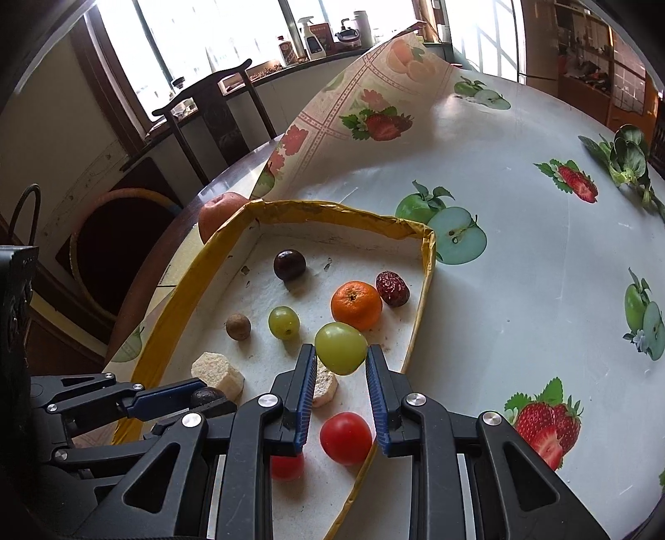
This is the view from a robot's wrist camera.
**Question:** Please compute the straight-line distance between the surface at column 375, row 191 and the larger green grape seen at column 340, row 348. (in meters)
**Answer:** About 0.196 m.

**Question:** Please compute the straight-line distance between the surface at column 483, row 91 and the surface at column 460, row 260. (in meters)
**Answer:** About 0.307 m.

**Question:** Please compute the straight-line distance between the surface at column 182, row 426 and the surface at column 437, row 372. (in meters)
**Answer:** About 0.153 m.

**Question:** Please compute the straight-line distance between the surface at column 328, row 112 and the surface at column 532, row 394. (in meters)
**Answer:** About 0.370 m.

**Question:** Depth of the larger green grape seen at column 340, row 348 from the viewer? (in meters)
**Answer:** About 0.110 m.

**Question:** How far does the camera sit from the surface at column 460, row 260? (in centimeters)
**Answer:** About 19.8 cm.

